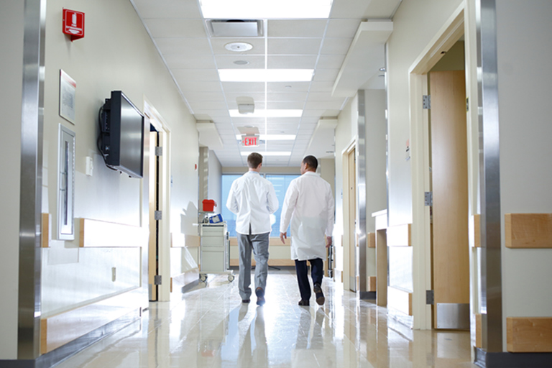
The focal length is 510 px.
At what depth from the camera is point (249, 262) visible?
209 inches

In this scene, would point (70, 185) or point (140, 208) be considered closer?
point (70, 185)

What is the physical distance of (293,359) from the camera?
2.71 metres

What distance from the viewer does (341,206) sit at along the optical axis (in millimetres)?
8445

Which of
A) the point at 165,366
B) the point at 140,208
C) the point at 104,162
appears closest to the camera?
the point at 165,366

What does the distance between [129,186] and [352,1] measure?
2.45 m

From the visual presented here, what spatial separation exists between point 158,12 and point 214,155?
26.1ft

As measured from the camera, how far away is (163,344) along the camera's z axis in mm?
3162

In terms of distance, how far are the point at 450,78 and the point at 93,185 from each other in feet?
9.22

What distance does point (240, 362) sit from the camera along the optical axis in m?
2.64

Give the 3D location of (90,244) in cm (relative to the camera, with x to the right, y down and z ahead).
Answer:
(-117, 38, 321)

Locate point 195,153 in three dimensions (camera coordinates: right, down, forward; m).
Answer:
(-1.37, -0.52, 8.64)

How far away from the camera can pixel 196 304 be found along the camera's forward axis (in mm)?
5422

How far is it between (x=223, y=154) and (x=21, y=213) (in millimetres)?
10115

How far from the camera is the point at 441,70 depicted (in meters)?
4.44

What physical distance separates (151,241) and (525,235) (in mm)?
4286

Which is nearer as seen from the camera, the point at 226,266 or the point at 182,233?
the point at 182,233

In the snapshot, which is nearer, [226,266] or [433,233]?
[433,233]

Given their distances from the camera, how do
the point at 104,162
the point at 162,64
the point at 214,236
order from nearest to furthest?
1. the point at 104,162
2. the point at 162,64
3. the point at 214,236

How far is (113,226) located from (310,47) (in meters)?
2.88

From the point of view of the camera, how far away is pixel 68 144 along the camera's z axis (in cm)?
293

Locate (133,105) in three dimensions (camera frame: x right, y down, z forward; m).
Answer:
(-1.06, -0.59, 3.79)

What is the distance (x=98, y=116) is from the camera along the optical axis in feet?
11.5
